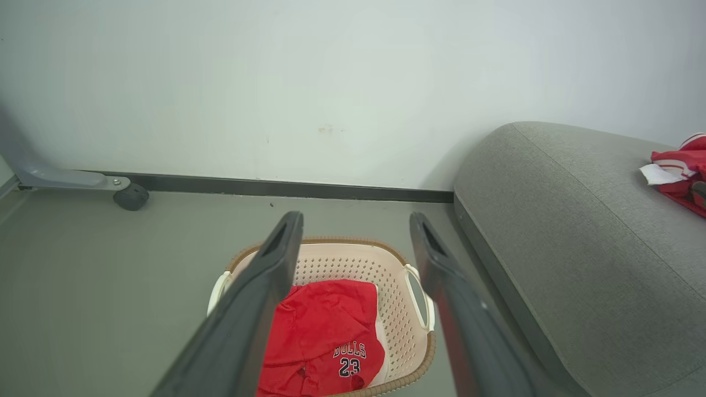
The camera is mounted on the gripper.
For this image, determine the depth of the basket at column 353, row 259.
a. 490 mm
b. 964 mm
a
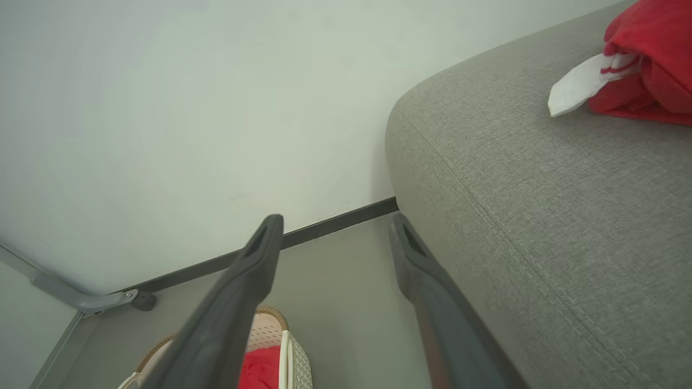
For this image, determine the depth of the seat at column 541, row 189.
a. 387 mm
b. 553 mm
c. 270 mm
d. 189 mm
d
